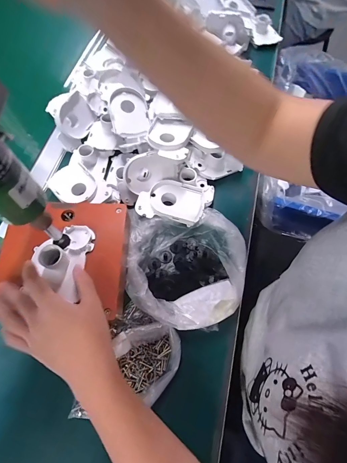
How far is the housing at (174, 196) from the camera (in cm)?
41.8
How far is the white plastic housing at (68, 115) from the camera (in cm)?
46.8
